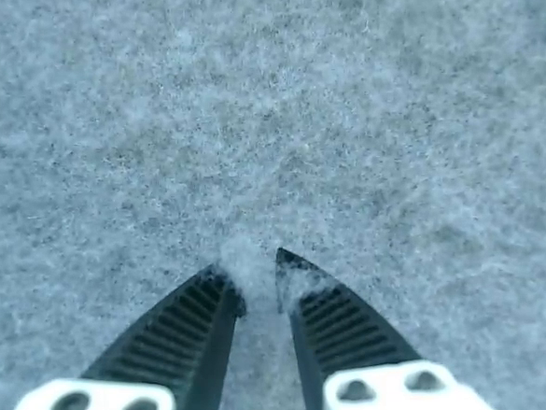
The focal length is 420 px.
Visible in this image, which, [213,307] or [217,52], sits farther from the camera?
[217,52]

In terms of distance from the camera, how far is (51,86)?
144 millimetres

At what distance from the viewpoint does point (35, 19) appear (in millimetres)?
145

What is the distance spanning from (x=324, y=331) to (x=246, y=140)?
6.7 cm

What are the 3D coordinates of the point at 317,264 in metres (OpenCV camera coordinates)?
(0.014, 0.019, 0.134)

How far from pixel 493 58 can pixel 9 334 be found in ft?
0.59

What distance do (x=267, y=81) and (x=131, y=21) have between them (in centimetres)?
5.2

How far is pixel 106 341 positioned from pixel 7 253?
0.04 meters

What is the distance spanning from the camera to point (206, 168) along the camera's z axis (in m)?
0.14

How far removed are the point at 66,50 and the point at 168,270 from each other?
8.3 centimetres

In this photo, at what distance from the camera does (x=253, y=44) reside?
0.456 ft

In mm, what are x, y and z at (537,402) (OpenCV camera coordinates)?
(79, 59, 127)

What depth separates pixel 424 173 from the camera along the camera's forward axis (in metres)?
0.13

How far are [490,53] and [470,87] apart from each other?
0.040ft

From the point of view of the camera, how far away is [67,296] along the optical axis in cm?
14.0

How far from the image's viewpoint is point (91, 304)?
139 millimetres

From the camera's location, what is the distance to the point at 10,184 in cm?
14.3

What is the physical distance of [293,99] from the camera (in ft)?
0.45

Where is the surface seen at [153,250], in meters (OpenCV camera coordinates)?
(-0.039, 0.015, 0.138)
